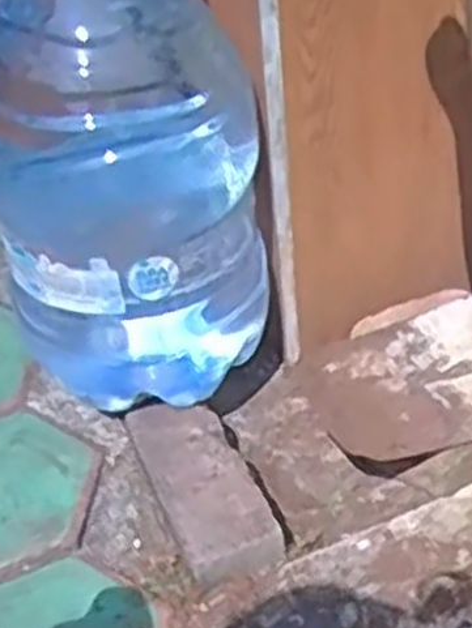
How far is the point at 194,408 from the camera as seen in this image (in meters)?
0.949

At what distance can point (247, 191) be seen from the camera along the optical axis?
86.0 centimetres

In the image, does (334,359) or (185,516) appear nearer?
(185,516)

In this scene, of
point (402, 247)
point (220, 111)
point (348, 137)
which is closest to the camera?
point (220, 111)

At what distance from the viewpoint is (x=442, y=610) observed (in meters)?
0.785

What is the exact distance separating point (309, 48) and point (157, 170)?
0.159 meters

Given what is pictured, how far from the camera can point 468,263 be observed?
1.054 metres

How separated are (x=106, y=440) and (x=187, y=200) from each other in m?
0.288

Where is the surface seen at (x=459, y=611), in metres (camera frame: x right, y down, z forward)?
(0.182, 0.242, 0.788)

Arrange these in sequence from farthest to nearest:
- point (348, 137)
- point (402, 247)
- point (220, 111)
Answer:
point (402, 247), point (348, 137), point (220, 111)

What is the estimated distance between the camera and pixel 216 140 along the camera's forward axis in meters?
0.810

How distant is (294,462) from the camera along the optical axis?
0.982 meters

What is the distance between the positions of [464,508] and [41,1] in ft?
1.793

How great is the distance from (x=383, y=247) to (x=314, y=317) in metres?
0.102

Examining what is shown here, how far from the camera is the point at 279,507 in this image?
3.078 ft

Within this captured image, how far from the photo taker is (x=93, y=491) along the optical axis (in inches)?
36.81

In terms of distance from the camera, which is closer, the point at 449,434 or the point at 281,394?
the point at 449,434

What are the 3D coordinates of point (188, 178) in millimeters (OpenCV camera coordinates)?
(-38, -110, 822)

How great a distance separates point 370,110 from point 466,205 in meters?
0.178

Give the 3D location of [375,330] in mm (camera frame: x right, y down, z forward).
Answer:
(139, 17, 989)

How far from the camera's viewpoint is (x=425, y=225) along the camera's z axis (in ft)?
3.298

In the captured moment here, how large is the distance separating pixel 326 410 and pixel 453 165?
0.271 metres

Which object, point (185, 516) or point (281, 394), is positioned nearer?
point (185, 516)
